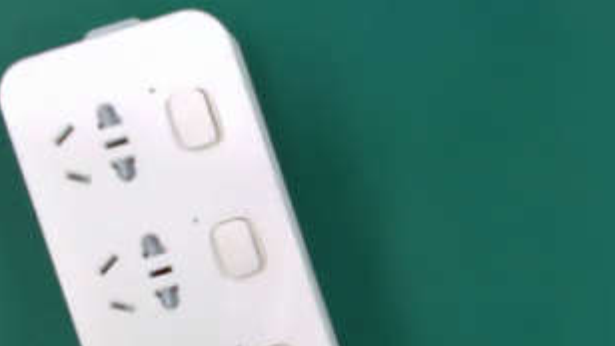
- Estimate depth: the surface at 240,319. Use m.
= 0.286
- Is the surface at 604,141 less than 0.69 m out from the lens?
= yep
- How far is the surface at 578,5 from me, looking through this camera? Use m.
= 0.313
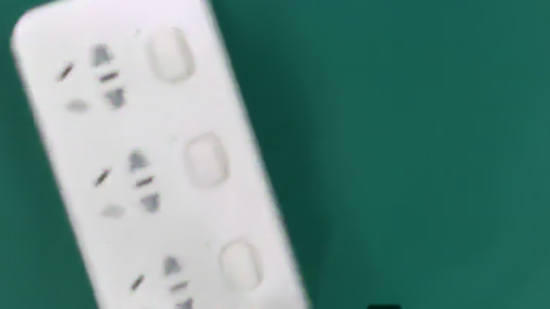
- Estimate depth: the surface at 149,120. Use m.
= 0.279
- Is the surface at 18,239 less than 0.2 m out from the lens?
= nope
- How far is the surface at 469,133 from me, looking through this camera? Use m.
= 0.306
